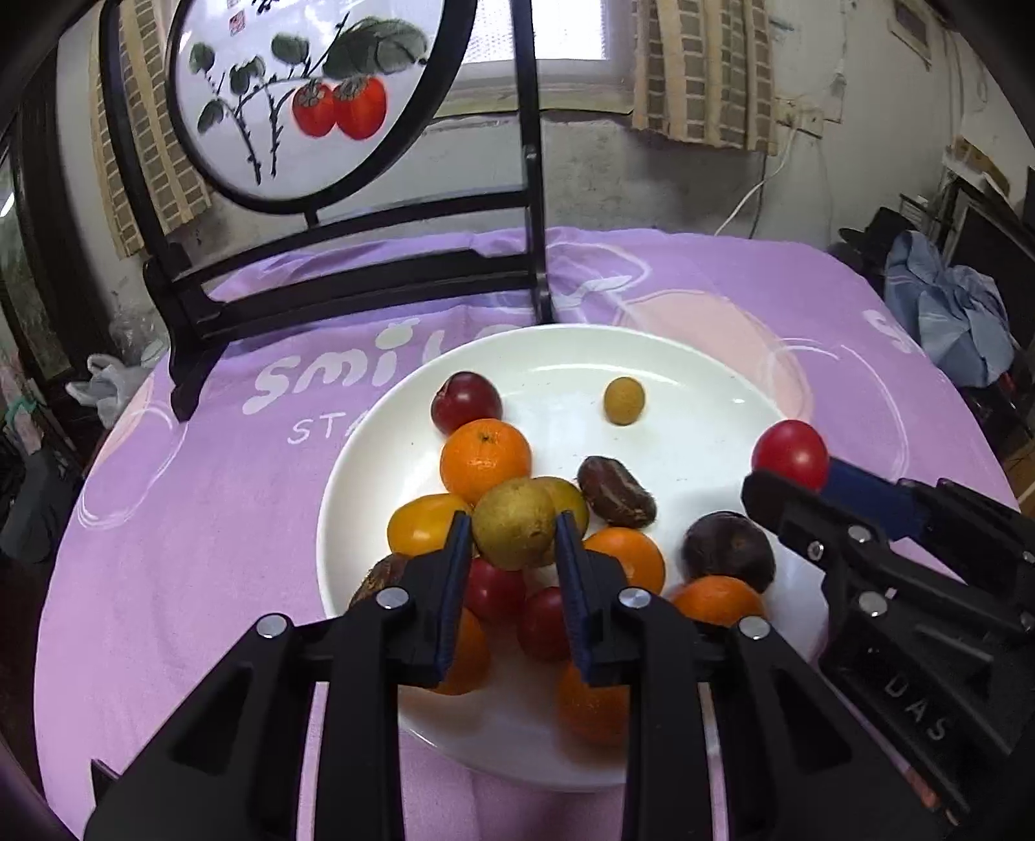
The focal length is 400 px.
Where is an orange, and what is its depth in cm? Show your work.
Pixel: (486, 453)
Opposite edges: (441, 479), (523, 436)
Span in pixels = √((523 - 441)² + (479 - 436)²) = 93 px
Real span ≈ 4.4 cm
Distance from the camera = focal length × real span / span in pixels = 400 × 4.4 / 93 = 18.9 cm
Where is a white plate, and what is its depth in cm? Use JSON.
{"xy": [698, 427], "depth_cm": 22.3}
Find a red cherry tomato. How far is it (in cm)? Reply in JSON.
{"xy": [788, 447], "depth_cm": 10.9}
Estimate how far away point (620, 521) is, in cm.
16.0
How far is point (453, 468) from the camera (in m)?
0.18
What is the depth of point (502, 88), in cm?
62.2
